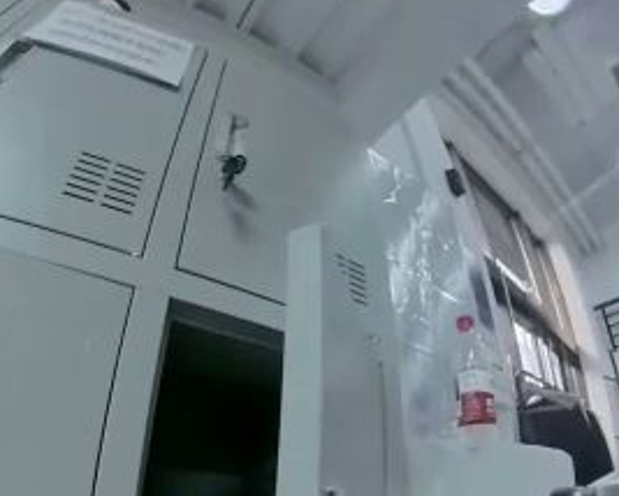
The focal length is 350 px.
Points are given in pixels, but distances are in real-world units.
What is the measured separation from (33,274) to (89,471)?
0.156 meters

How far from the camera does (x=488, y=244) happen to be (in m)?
3.311

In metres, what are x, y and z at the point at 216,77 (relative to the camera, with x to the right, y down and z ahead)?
(-0.128, -0.259, 0.518)

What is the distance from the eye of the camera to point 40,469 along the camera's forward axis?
0.150 m

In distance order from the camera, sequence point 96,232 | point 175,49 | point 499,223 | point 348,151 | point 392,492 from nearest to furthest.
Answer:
1. point 96,232
2. point 392,492
3. point 175,49
4. point 348,151
5. point 499,223

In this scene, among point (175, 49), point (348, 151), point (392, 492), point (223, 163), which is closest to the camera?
point (392, 492)

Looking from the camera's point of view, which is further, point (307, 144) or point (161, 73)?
point (307, 144)

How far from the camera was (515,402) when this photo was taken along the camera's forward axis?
1.591 metres

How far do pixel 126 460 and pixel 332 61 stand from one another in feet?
5.917

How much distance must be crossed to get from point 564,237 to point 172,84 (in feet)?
22.006

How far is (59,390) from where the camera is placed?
0.187 m

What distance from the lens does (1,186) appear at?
0.793 ft

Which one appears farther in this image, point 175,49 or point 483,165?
point 483,165

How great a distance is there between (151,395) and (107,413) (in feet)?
0.121

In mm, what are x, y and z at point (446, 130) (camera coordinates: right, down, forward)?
(1594, -1413, 4227)

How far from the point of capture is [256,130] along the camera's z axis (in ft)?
1.616

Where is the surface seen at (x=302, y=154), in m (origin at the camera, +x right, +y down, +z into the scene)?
(-0.008, -0.136, 0.528)

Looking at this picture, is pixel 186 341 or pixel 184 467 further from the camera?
pixel 184 467

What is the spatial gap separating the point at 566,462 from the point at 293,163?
2.389 feet

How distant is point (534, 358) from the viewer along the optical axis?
2.974m

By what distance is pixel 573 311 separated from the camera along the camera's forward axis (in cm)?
474.2

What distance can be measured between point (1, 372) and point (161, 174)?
24.2 cm

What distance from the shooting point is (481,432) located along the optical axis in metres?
0.470
